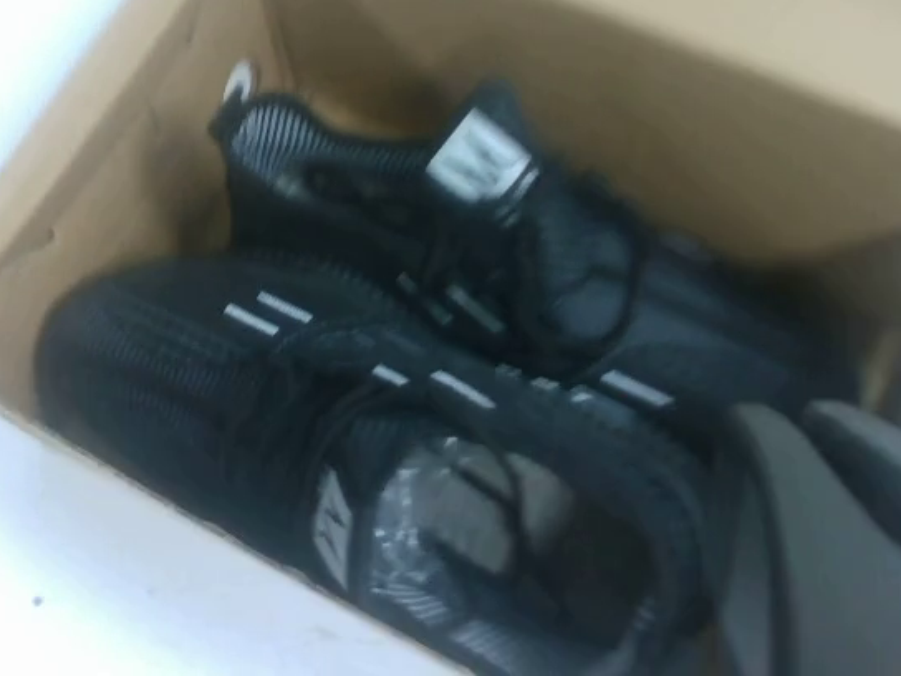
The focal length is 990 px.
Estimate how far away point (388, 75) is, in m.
0.454
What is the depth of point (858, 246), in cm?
39.3
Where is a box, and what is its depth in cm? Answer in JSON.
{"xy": [722, 45], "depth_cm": 36.0}
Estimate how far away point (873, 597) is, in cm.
7.6
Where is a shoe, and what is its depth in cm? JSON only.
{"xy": [502, 517], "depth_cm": 31.7}
